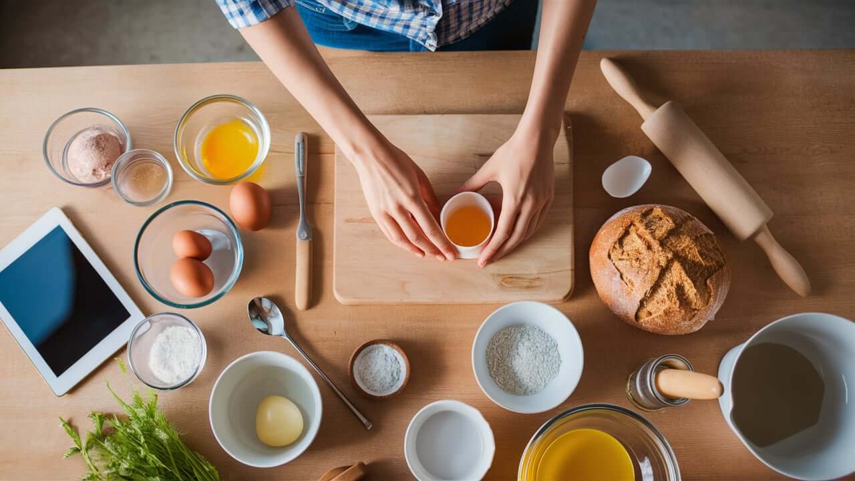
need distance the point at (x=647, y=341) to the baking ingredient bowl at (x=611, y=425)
Roughly 13.0 cm in a straight line.
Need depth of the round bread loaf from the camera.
About 75.8 cm.
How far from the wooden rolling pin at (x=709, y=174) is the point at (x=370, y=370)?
Close to 53.3 cm.
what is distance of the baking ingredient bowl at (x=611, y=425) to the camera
Maybe 78.7 cm.
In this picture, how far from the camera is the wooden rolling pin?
Maybe 84.1 cm.
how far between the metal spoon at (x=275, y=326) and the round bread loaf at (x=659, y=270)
Just about 50.9 cm.
